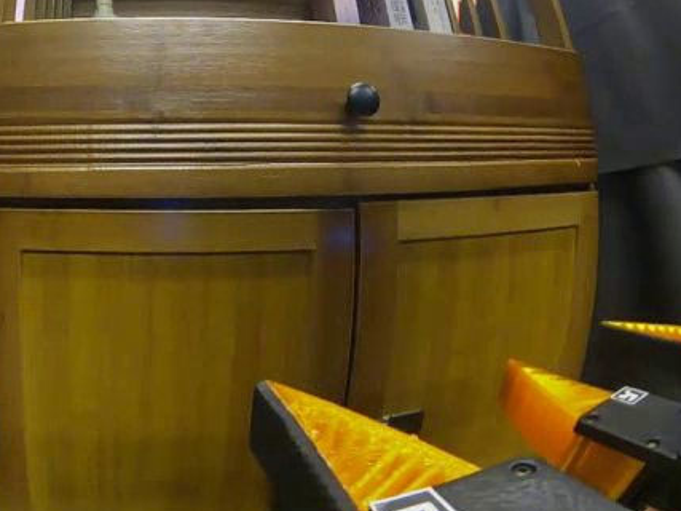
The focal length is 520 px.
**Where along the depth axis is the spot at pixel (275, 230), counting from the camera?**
Approx. 13.4 inches.

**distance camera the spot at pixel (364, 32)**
Approx. 14.2 inches.

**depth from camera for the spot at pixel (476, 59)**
Approx. 15.8 inches.

